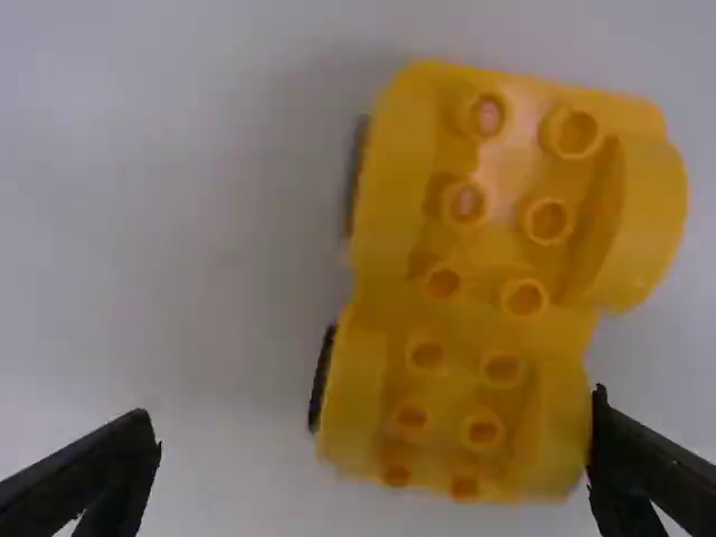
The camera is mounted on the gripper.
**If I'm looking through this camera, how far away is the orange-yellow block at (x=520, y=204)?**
75 millimeters

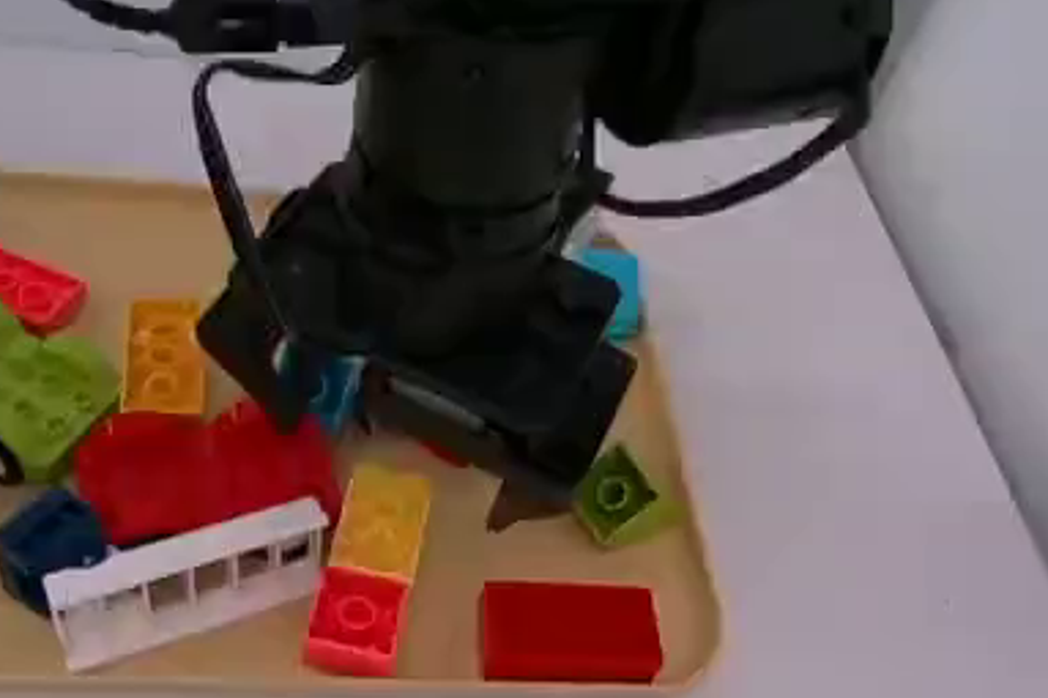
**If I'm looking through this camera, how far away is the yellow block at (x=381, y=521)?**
408 millimeters

